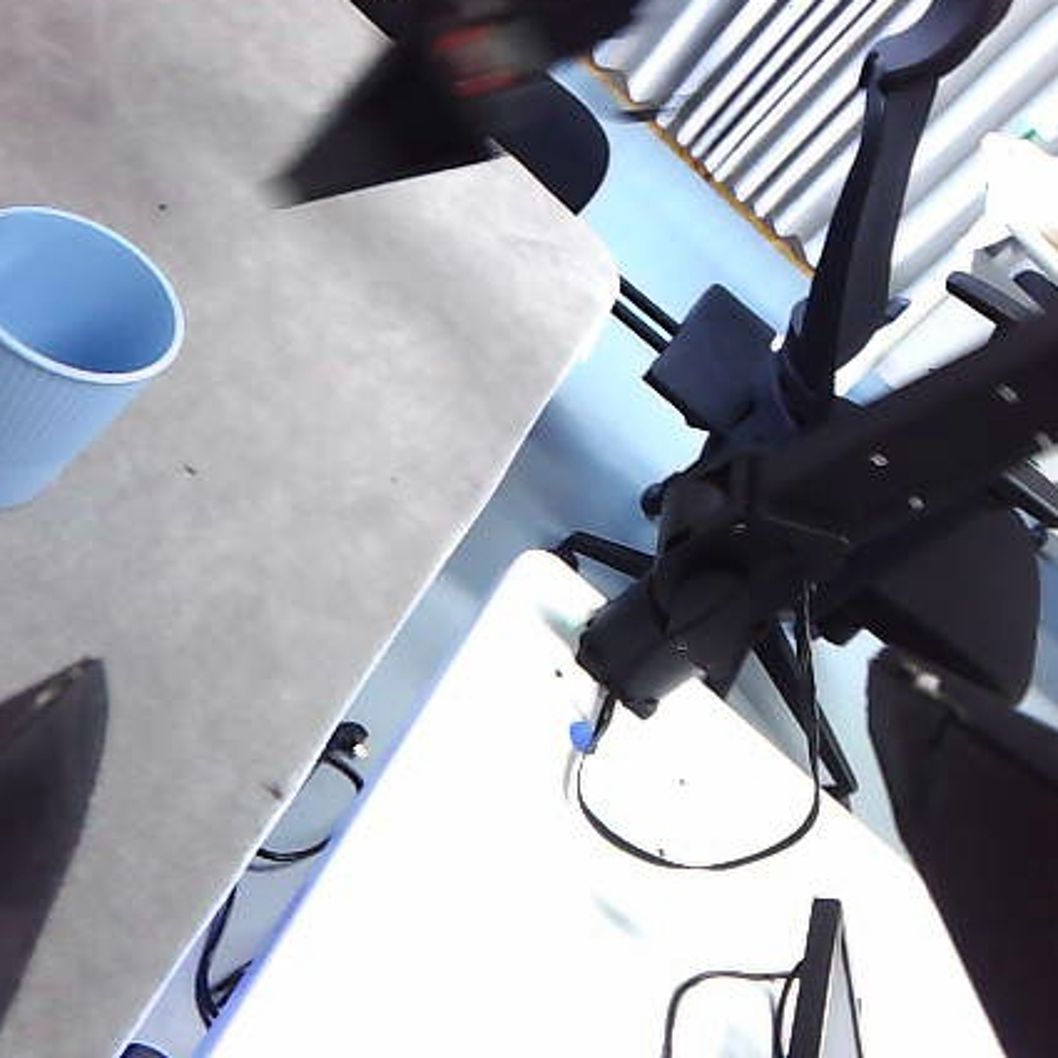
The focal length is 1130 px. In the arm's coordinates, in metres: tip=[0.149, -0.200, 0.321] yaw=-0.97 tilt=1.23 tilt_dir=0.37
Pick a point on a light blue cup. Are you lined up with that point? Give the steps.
Light blue cup: pixel (63, 322)
Spot straight below the gripper: below the picture
Offset right in the picture ~ -0.054 m
Offset up in the picture ~ 0.291 m
Picture right, in the arm's axes = (cos(yaw), sin(yaw)) = (cos(-0.97), sin(-0.97)) = (0.565, -0.825)
Picture up, in the arm's axes = (-sin(yaw), cos(yaw)) = (0.825, 0.565)
Move = offset right * picture right + offset up * picture up = -0.054 * (0.565, -0.825) + 0.291 * (0.825, 0.565) = (0.210, 0.209) m
Goal = tip + move = (0.149, -0.200) + (0.210, 0.209) = (0.359, 0.009) m
Length of the move = sqrt(0.210**2 + 0.209**2) = 0.296 m
Lined up (within 0.02 m)? 0.296 >= 0.02, so no
